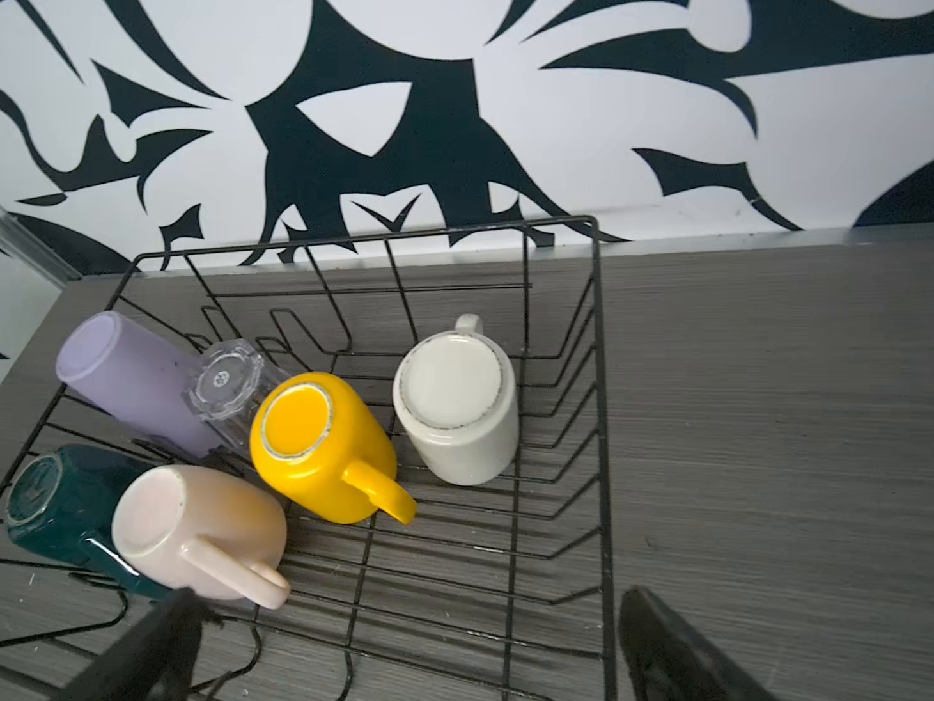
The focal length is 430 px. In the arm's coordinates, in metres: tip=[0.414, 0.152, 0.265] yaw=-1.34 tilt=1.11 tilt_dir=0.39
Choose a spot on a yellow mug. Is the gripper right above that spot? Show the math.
Yellow mug: at (318, 442)
Spot straight below the gripper: (516, 659)
Offset right in the picture ≈ -0.093 m
Offset up in the picture ≈ 0.103 m
Picture right, in the arm's axes = (cos(yaw), sin(yaw)) = (cos(-1.34), sin(-1.34)) = (0.229, -0.973)
Picture up, in the arm's axes = (-sin(yaw), cos(yaw)) = (0.973, 0.229)
Move = offset right × picture right + offset up × picture up = -0.093 × (0.229, -0.973) + 0.103 × (0.973, 0.229) = (0.079, 0.114) m
Target = tip + move = (0.414, 0.152) + (0.079, 0.114) = (0.493, 0.266) m
Distance to move = √(0.079² + 0.114²) = 0.139 m
Lined up (within 0.02 m)? 0.139 ≥ 0.02, so no
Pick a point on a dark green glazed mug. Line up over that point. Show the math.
Dark green glazed mug: at (66, 490)
Spot straight below the gripper: (516, 659)
Offset right in the picture ≈ -0.271 m
Offset up in the picture ≈ 0.091 m
Picture right, in the arm's axes = (cos(yaw), sin(yaw)) = (cos(-1.34), sin(-1.34)) = (0.229, -0.973)
Picture up, in the arm's axes = (-sin(yaw), cos(yaw)) = (0.973, 0.229)
Move = offset right × picture right + offset up × picture up = -0.271 × (0.229, -0.973) + 0.091 × (0.973, 0.229) = (0.026, 0.285) m
Target = tip + move = (0.414, 0.152) + (0.026, 0.285) = (0.440, 0.437) m
Distance to move = √(0.026² + 0.285²) = 0.286 m
Already lined up (within 0.02 m)? 0.286 ≥ 0.02, so no
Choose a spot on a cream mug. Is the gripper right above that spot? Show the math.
Cream mug: at (199, 527)
Spot straight below the gripper: (516, 659)
Offset right in the picture ≈ -0.175 m
Offset up in the picture ≈ 0.065 m
Picture right, in the arm's axes = (cos(yaw), sin(yaw)) = (cos(-1.34), sin(-1.34)) = (0.229, -0.973)
Picture up, in the arm's axes = (-sin(yaw), cos(yaw)) = (0.973, 0.229)
Move = offset right × picture right + offset up × picture up = -0.175 × (0.229, -0.973) + 0.065 × (0.973, 0.229) = (0.023, 0.185) m
Target = tip + move = (0.414, 0.152) + (0.023, 0.185) = (0.437, 0.337) m
Distance to move = √(0.023² + 0.185²) = 0.186 m
Lined up (within 0.02 m)? 0.186 ≥ 0.02, so no
